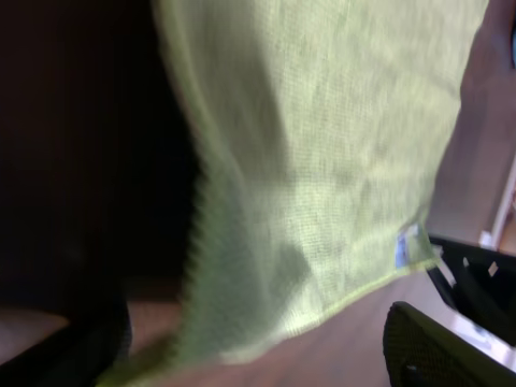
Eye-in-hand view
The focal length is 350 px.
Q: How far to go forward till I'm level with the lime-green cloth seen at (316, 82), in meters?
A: 0.065m along the approach axis.
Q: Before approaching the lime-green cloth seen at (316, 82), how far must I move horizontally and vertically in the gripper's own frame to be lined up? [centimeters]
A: You'd move 2.5cm right and 5.2cm up.
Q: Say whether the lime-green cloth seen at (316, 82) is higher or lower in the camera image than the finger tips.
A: The lime-green cloth seen at (316, 82) is higher in the camera image.
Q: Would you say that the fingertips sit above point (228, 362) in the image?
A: Yes.
